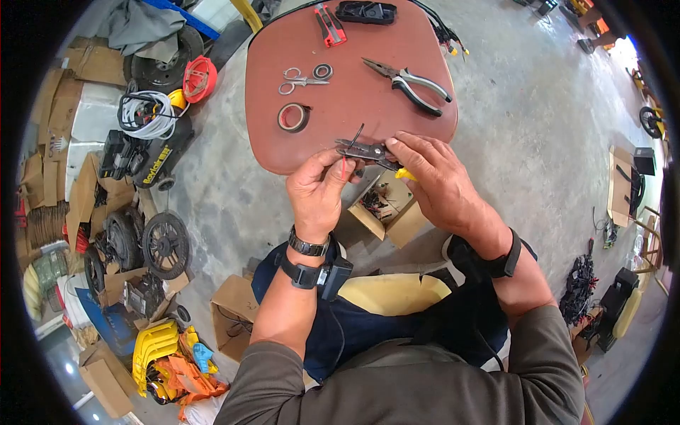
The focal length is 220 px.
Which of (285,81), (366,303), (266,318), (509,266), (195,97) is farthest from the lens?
(195,97)

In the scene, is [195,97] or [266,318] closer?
[266,318]

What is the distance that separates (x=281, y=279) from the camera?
30.8 cm

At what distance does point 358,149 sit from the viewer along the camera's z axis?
0.799 feet

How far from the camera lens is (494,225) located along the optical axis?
235mm

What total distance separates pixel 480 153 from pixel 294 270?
2.534ft

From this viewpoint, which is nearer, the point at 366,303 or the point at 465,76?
the point at 366,303

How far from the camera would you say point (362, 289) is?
571 millimetres

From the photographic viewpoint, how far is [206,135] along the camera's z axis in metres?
0.88

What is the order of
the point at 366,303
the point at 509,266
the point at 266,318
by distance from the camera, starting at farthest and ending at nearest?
the point at 366,303 → the point at 266,318 → the point at 509,266

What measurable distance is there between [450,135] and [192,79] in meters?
1.19

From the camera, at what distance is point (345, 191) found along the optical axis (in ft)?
2.64

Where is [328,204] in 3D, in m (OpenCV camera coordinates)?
(-0.020, -0.014, 0.255)

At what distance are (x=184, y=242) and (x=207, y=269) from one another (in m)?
0.20

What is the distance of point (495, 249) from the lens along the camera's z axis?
230mm

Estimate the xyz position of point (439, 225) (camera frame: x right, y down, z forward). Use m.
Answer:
(0.117, 0.012, 0.256)

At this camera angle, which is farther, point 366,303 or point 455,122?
point 366,303

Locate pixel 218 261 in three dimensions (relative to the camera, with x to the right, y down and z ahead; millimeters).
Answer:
(-666, 240, 983)

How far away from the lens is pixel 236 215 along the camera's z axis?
91.1 centimetres

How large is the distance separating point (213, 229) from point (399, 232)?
875 millimetres

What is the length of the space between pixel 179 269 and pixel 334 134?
3.851ft

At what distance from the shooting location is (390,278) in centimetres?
58.2

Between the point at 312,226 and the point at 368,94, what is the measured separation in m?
0.23
